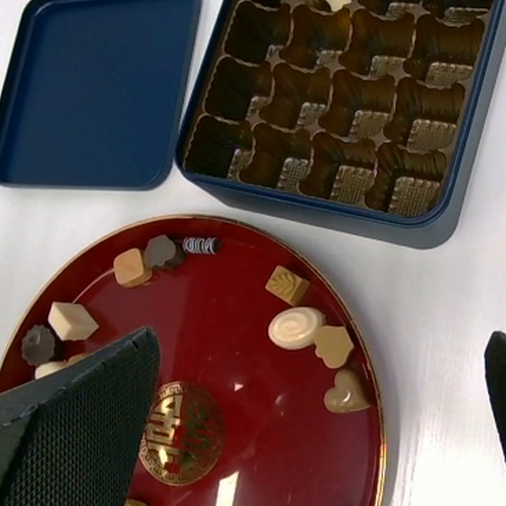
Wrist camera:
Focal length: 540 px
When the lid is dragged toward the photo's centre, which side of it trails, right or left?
left
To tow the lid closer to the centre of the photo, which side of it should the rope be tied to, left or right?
right
